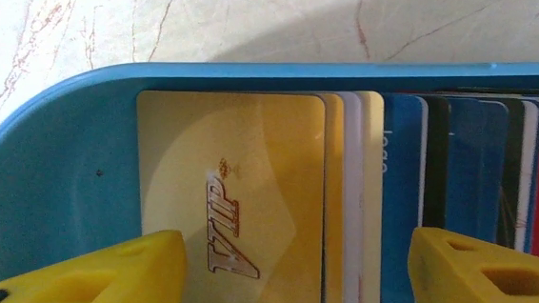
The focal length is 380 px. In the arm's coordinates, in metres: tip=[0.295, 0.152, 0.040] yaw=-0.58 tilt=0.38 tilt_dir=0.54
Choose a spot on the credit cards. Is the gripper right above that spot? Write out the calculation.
Credit cards: at (449, 167)
Where the gripper would land: (292, 238)
Error right in the image ≈ 0.040 m
Error up in the image ≈ 0.019 m
Image right, in the arm's axes = (cos(yaw), sin(yaw)) = (cos(-0.58), sin(-0.58)) = (0.836, -0.548)
Image up, in the arm's axes = (-sin(yaw), cos(yaw)) = (0.548, 0.836)
Move = error right × image right + error up × image up = 0.040 × (0.836, -0.548) + 0.019 × (0.548, 0.836) = (0.044, -0.006) m
Target = tip + move = (0.295, 0.152) + (0.044, -0.006) = (0.339, 0.146) m
Length of the move = √(0.044² + (-0.006)²) = 0.044 m
Lined up (within 0.02 m)? 0.044 ≥ 0.02, so no
